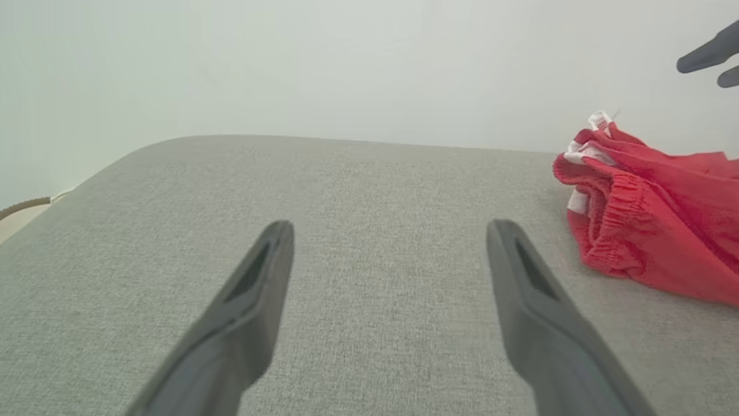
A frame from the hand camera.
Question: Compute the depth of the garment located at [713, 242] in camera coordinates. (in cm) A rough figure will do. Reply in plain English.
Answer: Measured from the camera, the garment located at [713, 242] is 27 centimetres away.

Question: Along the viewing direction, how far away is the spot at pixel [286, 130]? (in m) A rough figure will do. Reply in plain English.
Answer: The depth of the spot at pixel [286, 130] is 0.74 metres.

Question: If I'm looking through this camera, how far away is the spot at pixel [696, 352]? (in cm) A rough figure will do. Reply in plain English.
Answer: The spot at pixel [696, 352] lies at roughly 26 centimetres from the camera.

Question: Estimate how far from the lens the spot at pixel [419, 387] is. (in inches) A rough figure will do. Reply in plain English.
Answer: The spot at pixel [419, 387] has a depth from the camera of 10 inches.

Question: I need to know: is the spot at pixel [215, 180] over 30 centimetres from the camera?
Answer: Yes

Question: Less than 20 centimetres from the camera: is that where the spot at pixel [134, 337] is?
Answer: No

